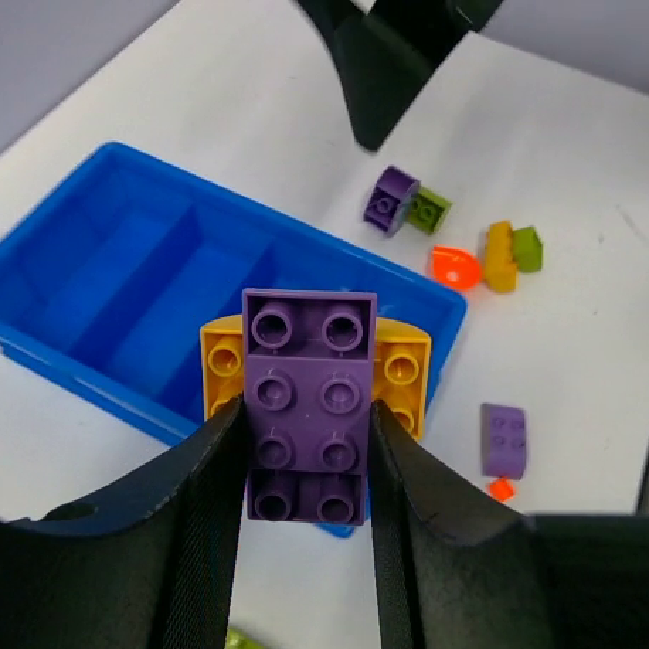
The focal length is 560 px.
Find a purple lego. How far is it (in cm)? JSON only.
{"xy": [308, 340], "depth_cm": 13.7}
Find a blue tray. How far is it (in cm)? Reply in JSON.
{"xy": [119, 315], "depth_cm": 46.5}
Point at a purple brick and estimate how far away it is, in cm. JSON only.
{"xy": [393, 194], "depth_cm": 52.5}
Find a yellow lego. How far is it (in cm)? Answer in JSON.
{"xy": [403, 346], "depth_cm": 15.2}
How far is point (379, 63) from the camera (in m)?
0.296
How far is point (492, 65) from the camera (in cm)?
71.4
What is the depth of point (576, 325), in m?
0.531
